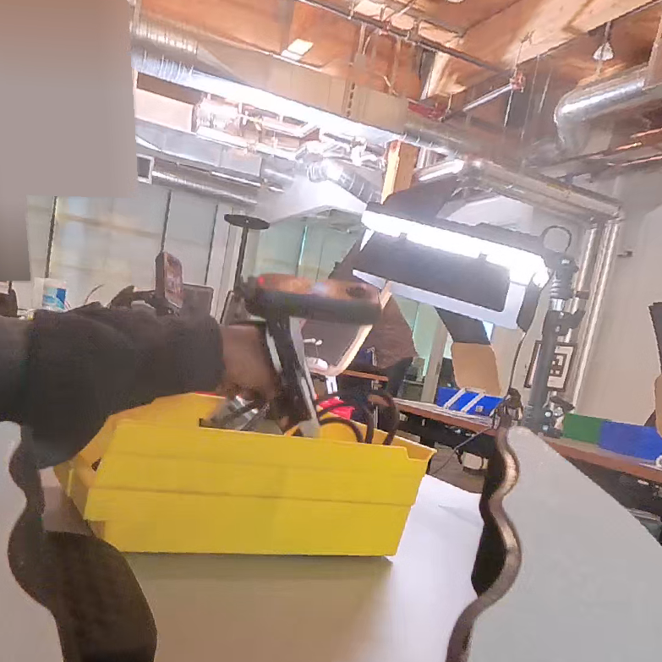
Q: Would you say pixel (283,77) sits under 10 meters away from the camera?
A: Yes.
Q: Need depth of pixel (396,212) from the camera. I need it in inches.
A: 43.1
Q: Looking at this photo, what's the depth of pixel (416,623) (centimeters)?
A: 45.0
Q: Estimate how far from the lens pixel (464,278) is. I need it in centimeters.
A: 102.9
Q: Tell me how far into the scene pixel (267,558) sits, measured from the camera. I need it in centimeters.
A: 53.0
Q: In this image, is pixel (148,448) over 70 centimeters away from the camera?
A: No.
